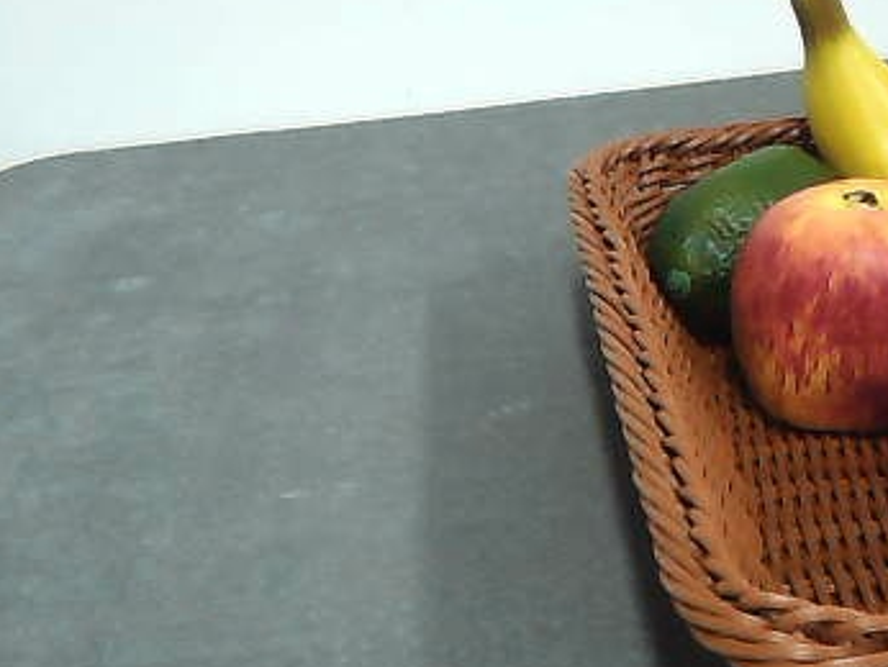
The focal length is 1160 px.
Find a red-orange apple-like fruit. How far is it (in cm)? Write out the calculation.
Location: (855, 283)
Opposite edges: (855, 178), (855, 429)
Size in pixels = 429 − 178 = 251 px
True size ≈ 7.2 cm
Depth = focal length × true size / size in pixels = 1160 × 7.2 / 251 = 33.3 cm
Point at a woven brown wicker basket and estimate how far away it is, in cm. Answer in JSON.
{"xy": [791, 534], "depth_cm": 31.5}
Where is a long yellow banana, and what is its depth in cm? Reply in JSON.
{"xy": [871, 124], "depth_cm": 39.2}
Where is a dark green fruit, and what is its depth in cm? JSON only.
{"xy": [701, 232], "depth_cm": 38.1}
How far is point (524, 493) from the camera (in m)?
0.364
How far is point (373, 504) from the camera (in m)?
0.367
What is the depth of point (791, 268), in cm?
32.3
